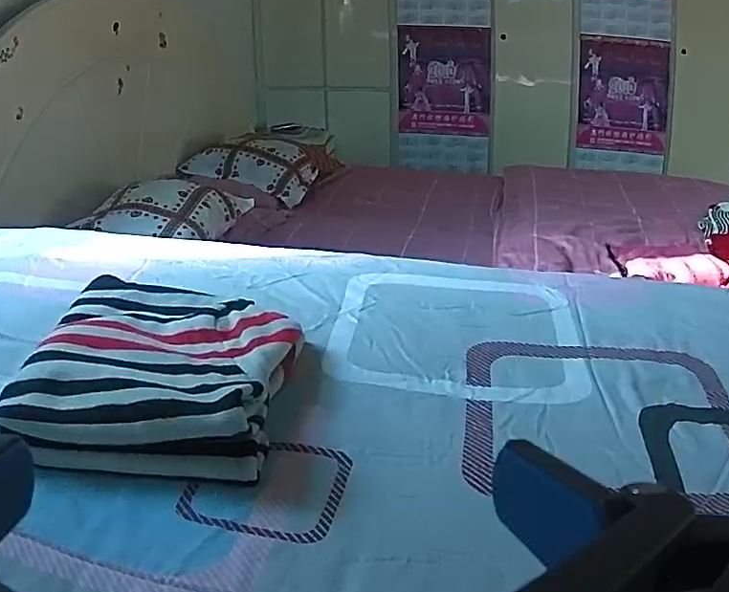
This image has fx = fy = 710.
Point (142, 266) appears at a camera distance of 89.3 centimeters.
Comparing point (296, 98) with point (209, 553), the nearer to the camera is point (209, 553).
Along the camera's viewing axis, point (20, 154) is 145.7 centimeters out.
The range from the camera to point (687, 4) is 255.0 centimeters.
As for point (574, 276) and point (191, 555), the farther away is point (574, 276).
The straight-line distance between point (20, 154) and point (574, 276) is 122.6 centimeters.
